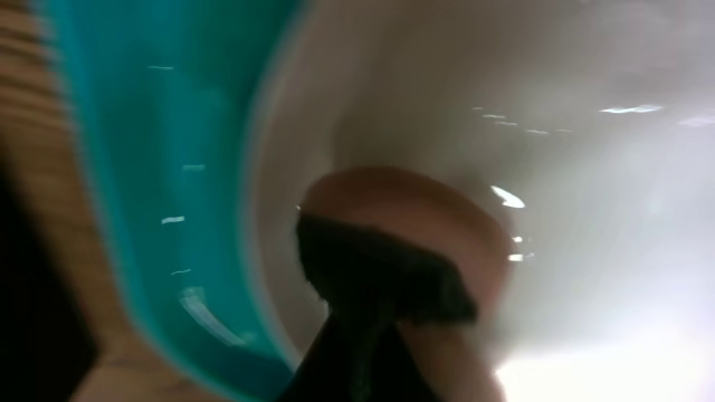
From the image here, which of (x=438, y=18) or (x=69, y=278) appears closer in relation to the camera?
(x=438, y=18)

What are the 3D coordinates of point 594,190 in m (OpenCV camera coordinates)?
(0.055, -0.003, 0.084)

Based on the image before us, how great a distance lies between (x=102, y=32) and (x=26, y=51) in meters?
0.039

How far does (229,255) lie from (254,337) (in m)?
0.038

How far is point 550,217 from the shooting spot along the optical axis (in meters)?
0.090

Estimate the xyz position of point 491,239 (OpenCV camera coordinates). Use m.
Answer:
(0.035, 0.010, 0.096)

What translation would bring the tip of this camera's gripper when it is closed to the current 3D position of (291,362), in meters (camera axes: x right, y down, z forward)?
(-0.023, 0.023, 0.033)

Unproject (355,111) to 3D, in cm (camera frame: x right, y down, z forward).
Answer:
(-0.1, -2.1, 8.6)

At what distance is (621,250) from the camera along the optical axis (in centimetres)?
8.9

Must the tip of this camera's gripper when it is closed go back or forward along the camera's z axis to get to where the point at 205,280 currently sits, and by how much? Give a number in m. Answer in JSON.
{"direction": "forward", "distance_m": 0.024}

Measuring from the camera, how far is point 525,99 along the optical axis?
0.255 feet

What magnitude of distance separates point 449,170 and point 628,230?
4.5cm

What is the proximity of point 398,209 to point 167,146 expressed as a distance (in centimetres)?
6.4

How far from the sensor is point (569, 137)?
0.262 feet

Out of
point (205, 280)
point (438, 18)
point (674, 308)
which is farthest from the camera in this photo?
point (205, 280)

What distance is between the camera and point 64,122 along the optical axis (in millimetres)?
113

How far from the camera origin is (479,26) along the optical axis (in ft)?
0.235

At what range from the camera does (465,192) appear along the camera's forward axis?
9.2 cm

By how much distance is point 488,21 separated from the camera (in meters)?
0.071

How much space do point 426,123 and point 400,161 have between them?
11 mm

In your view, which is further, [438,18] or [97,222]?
[97,222]

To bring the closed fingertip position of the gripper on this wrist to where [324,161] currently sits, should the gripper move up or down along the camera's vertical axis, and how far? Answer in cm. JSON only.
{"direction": "up", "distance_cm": 4.4}

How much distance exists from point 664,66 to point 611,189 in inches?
1.06

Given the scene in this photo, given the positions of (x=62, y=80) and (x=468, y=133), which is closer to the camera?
(x=468, y=133)

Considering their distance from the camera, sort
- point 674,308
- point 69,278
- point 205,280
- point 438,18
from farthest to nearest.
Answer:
point 69,278 > point 205,280 > point 674,308 > point 438,18

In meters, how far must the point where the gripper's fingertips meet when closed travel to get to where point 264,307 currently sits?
0.039

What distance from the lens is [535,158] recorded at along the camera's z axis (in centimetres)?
8.3
